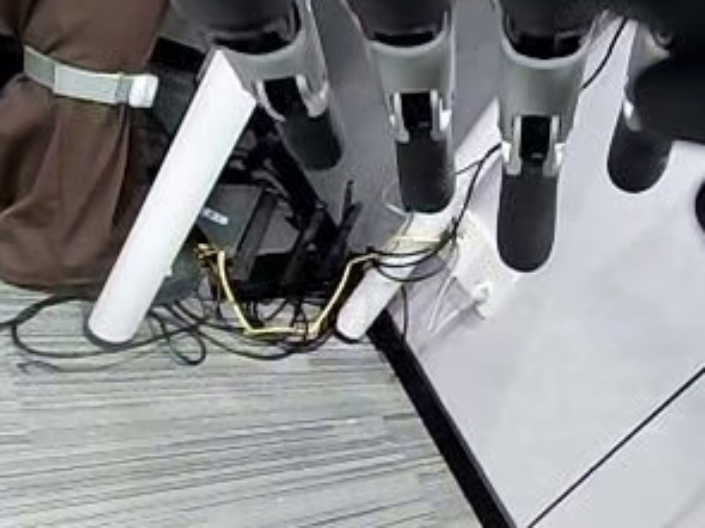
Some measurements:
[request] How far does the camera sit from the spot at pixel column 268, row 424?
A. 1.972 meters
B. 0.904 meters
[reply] B. 0.904 meters
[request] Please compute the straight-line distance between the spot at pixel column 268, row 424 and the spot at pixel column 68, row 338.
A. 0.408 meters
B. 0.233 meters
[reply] B. 0.233 meters
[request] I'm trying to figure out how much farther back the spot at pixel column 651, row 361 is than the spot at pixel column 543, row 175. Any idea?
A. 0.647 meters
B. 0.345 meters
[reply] A. 0.647 meters
